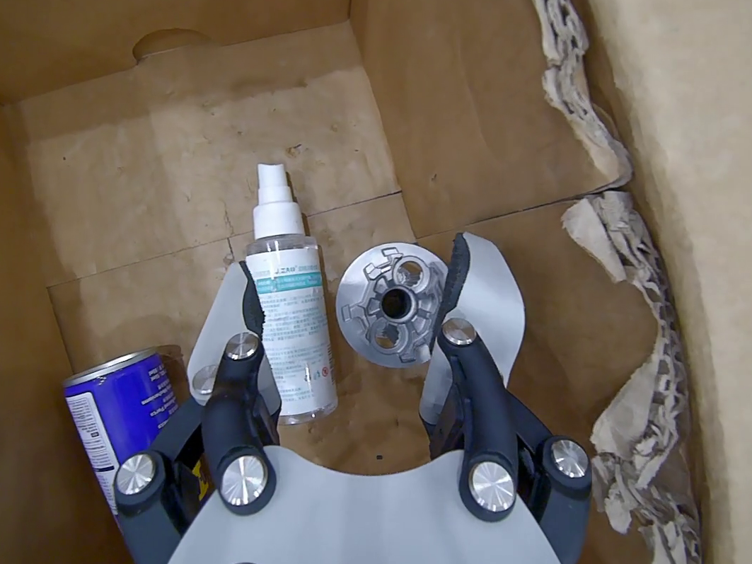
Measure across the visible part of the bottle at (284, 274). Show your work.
Physical size: about 13.3 cm
Endpoints: (269, 165), (305, 421)
Apparent size = sqrt((305 - 269)^2 + (421 - 165)^2) = 259 px
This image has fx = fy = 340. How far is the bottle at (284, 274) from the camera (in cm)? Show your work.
Depth = focal length * physical size / apparent size = 340 * 13.3 / 259 = 17.5 cm
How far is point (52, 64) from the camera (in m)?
0.173
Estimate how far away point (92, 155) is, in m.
0.196
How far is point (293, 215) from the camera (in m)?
0.183
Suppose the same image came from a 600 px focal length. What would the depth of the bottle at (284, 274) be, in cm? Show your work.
Depth = focal length * physical size / apparent size = 600 * 13.3 / 259 = 30.8 cm
